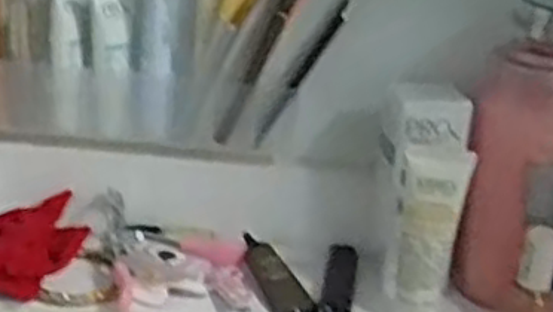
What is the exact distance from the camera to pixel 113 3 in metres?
0.540

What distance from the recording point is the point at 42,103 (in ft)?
1.839

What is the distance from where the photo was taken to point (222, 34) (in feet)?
1.789

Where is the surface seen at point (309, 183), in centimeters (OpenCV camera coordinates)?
(2.2, 1.8, 60.0)

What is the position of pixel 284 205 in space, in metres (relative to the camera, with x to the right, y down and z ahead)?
(0.005, 0.033, 0.598)

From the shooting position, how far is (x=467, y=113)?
20.95 inches

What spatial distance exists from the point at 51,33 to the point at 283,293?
0.213 meters

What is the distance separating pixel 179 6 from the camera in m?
0.562

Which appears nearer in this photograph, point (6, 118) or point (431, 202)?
point (431, 202)

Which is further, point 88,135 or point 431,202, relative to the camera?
point 88,135

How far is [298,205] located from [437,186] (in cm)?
12.5

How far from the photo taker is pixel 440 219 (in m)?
0.502

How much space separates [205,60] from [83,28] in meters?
0.078

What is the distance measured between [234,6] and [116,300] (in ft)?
0.618

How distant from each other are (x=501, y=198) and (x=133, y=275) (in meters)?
0.222

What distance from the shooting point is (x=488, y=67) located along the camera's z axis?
1.765ft

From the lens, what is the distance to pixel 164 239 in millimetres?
569

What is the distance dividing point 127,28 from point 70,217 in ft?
0.443

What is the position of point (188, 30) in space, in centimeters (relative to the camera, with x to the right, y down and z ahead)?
(-5.6, -7.9, 56.3)

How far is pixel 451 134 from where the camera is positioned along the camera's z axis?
0.527 meters
